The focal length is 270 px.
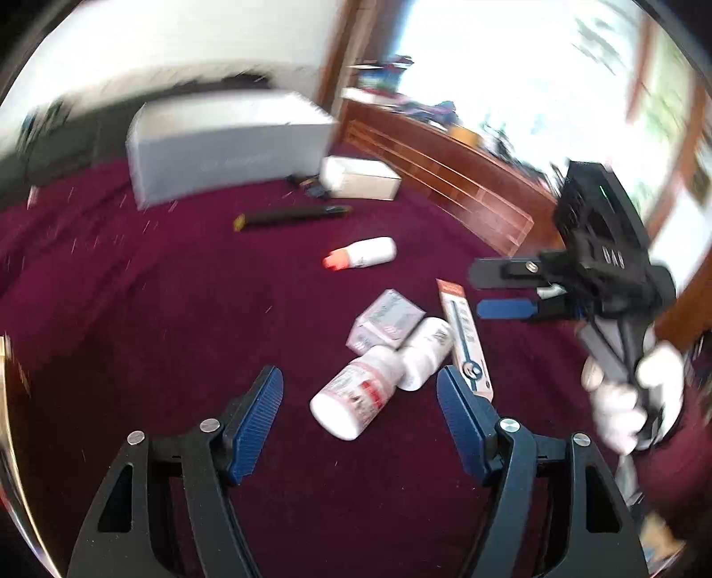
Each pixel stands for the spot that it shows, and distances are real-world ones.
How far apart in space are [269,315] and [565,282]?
0.21m

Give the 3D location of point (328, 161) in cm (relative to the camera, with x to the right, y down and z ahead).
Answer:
(-4.4, -22.2, 39.4)

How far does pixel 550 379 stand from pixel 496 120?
104.0cm

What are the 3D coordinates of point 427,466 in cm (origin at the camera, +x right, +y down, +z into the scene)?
(4.9, 11.4, 16.0)

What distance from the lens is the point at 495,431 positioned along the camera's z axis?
0.07 meters

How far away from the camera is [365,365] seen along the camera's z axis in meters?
0.17

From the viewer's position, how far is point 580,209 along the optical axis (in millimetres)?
154

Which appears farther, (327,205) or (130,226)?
(327,205)

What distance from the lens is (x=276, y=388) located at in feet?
0.33

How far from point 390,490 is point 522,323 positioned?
0.850ft

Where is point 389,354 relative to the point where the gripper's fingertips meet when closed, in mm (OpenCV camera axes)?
(23, 2, 55)

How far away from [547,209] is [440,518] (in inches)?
35.32

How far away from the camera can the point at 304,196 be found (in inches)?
14.48

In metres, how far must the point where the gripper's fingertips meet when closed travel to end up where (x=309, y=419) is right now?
0.06

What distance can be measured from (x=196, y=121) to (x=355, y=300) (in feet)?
1.40

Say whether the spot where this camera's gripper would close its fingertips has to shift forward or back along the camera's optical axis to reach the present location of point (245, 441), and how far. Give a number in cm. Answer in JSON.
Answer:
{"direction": "back", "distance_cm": 6.2}

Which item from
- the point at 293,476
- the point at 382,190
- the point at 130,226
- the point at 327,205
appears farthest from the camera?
the point at 382,190

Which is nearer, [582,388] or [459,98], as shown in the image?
[582,388]

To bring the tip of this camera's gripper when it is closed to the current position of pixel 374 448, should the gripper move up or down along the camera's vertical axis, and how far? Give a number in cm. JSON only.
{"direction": "down", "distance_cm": 6.3}

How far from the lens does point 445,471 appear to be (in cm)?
15.9

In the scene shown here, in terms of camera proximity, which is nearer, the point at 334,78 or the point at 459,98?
the point at 459,98

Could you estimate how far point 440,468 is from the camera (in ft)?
0.53

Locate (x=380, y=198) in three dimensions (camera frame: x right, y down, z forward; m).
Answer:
(0.039, -0.167, 0.423)

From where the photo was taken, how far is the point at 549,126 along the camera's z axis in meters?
0.68

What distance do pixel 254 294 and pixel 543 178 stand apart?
955 millimetres

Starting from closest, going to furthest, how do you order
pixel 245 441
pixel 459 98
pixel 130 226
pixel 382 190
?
pixel 245 441 < pixel 130 226 < pixel 382 190 < pixel 459 98

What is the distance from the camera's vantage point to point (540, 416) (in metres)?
0.21
